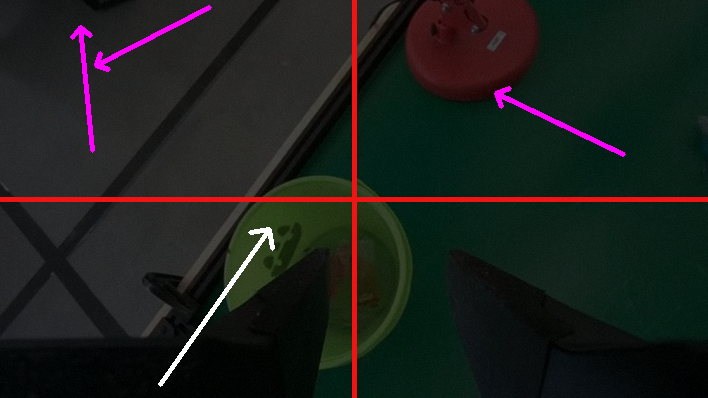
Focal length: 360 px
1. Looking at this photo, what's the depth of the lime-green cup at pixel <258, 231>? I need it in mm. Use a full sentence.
The camera is 319 millimetres from the lime-green cup at pixel <258, 231>.
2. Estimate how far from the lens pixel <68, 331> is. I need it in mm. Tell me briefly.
That's 1394 millimetres.
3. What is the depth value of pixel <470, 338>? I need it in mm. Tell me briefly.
Its depth is about 89 millimetres.
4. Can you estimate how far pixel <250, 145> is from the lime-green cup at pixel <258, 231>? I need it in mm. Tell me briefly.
Approximately 1193 millimetres.
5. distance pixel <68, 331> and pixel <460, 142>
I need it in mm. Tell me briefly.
My estimate is 1701 millimetres.
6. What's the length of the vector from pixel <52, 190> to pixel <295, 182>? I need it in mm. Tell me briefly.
My estimate is 1857 millimetres.
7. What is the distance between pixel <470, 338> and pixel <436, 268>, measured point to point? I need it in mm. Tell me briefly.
My estimate is 285 millimetres.
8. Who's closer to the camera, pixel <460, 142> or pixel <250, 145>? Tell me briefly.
Pixel <460, 142> is nearer the lens.
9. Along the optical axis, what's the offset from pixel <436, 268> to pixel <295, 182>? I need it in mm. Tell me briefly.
Approximately -71 millimetres.
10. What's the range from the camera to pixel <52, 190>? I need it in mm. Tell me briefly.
I'd estimate 1598 millimetres.
